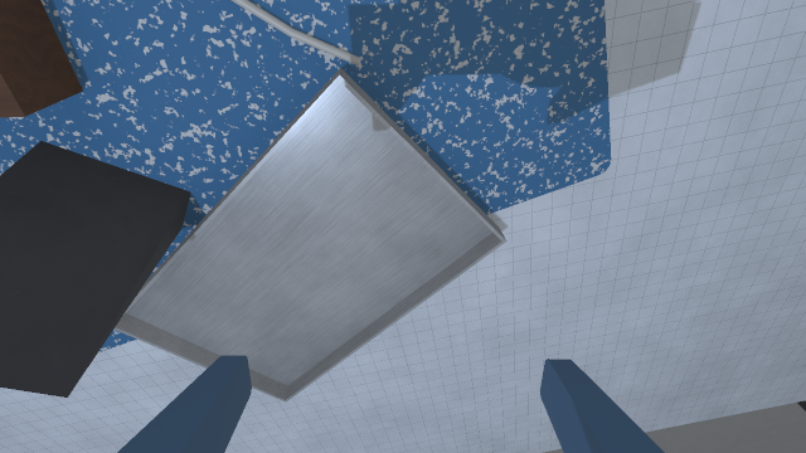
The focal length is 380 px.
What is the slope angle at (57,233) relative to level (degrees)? 76
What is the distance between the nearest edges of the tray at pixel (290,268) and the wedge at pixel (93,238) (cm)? 0.6
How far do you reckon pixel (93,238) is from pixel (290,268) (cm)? 12.2
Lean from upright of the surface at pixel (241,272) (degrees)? 90
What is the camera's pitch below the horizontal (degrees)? 55
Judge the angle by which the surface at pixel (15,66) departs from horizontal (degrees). 90
